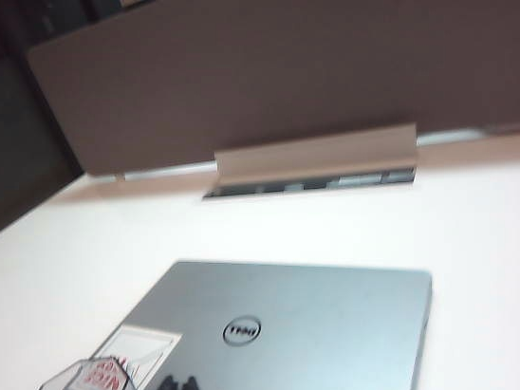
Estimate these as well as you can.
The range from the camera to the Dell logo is 43.8 cm.
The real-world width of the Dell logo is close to 3.8 cm.
